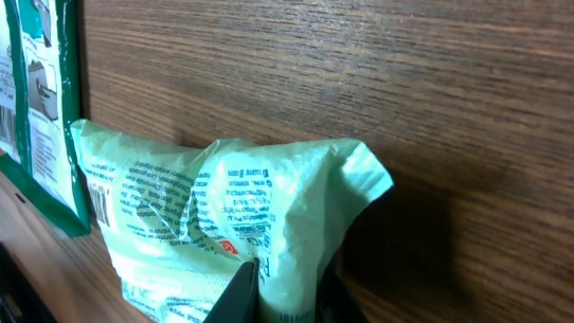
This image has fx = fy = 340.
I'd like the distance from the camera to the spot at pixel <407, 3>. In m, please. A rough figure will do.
About 0.07m.
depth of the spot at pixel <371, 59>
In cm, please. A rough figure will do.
About 8cm.
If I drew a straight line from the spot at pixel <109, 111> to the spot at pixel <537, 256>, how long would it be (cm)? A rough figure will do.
About 18cm.
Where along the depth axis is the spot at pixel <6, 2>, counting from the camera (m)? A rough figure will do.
About 0.21m.
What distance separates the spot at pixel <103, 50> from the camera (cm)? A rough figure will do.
About 17cm.
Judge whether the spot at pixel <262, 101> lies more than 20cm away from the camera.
No.
